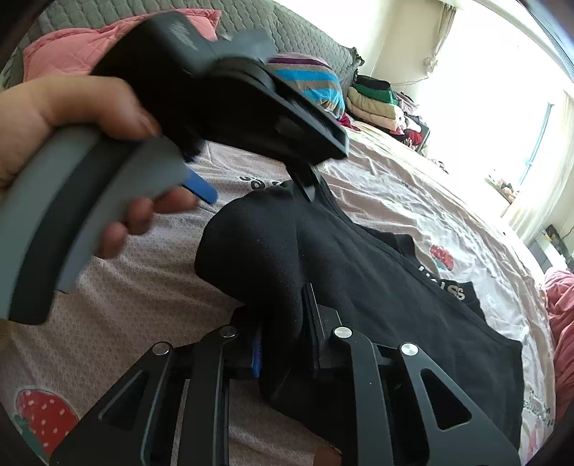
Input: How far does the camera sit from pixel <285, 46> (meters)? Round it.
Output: 0.79 m
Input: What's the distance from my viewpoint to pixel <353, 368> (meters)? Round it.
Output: 0.06 m
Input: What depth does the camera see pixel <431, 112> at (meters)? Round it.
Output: 1.86 m
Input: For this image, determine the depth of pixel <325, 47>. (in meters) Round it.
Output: 1.02 m
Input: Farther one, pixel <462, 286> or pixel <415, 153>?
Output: pixel <415, 153>
